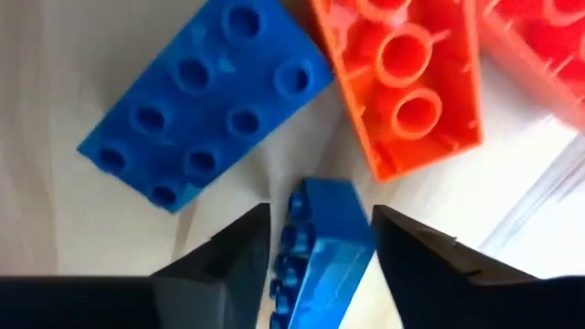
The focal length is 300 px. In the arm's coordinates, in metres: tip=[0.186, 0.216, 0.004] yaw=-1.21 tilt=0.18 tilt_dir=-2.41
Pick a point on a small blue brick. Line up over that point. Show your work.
Small blue brick: at (319, 247)
Spot straight below the gripper: (323, 216)
Error right in the picture ≈ -0.005 m
Error up in the picture ≈ 0.009 m (measured in the arm's xy plane; from this camera angle, the point appears below the landing spot)
Picture right, in the arm's axes = (cos(yaw), sin(yaw)) = (cos(-1.21), sin(-1.21)) = (0.353, -0.936)
Picture up, in the arm's axes = (-sin(yaw), cos(yaw)) = (0.936, 0.353)
Move = error right × picture right + error up × picture up = -0.005 × (0.353, -0.936) + 0.009 × (0.936, 0.353) = (0.007, 0.008) m
Target = tip + move = (0.186, 0.216) + (0.007, 0.008) = (0.193, 0.224) m
Length of the move = √(0.007² + 0.008²) = 0.011 m
Lined up before the move (within 0.02 m)? 0.011 < 0.02, so yes
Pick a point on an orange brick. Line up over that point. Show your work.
Orange brick: at (401, 82)
Spot straight below the gripper: (323, 216)
Error right in the picture ≈ 0.013 m
Error up in the picture ≈ 0.053 m
Picture right, in the arm's axes = (cos(yaw), sin(yaw)) = (cos(-1.21), sin(-1.21)) = (0.353, -0.936)
Picture up, in the arm's axes = (-sin(yaw), cos(yaw)) = (0.936, 0.353)
Move = error right × picture right + error up × picture up = 0.013 × (0.353, -0.936) + 0.053 × (0.936, 0.353) = (0.054, 0.007) m
Target = tip + move = (0.186, 0.216) + (0.054, 0.007) = (0.240, 0.223) m
Length of the move = √(0.054² + 0.007²) = 0.054 m
Lined up before the move (within 0.02 m)? 0.054 ≥ 0.02, so no
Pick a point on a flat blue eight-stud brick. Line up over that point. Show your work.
Flat blue eight-stud brick: at (206, 100)
Spot straight below the gripper: (323, 216)
Error right in the picture ≈ -0.031 m
Error up in the picture ≈ 0.050 m
Picture right, in the arm's axes = (cos(yaw), sin(yaw)) = (cos(-1.21), sin(-1.21)) = (0.353, -0.936)
Picture up, in the arm's axes = (-sin(yaw), cos(yaw)) = (0.936, 0.353)
Move = error right × picture right + error up × picture up = -0.031 × (0.353, -0.936) + 0.050 × (0.936, 0.353) = (0.036, 0.047) m
Target = tip + move = (0.186, 0.216) + (0.036, 0.047) = (0.222, 0.263) m
Length of the move = √(0.036² + 0.047²) = 0.059 m
Lined up before the move (within 0.02 m)? 0.059 ≥ 0.02, so no
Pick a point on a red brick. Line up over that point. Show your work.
Red brick: at (539, 46)
Spot straight below the gripper: (323, 216)
Error right in the picture ≈ 0.047 m
Error up in the picture ≈ 0.060 m
Picture right, in the arm's axes = (cos(yaw), sin(yaw)) = (cos(-1.21), sin(-1.21)) = (0.353, -0.936)
Picture up, in the arm's axes = (-sin(yaw), cos(yaw)) = (0.936, 0.353)
Move = error right × picture right + error up × picture up = 0.047 × (0.353, -0.936) + 0.060 × (0.936, 0.353) = (0.073, -0.023) m
Target = tip + move = (0.186, 0.216) + (0.073, -0.023) = (0.259, 0.193) m
Length of the move = √(0.073² + (-0.023)²) = 0.077 m
Lined up before the move (within 0.02 m)? 0.077 ≥ 0.02, so no
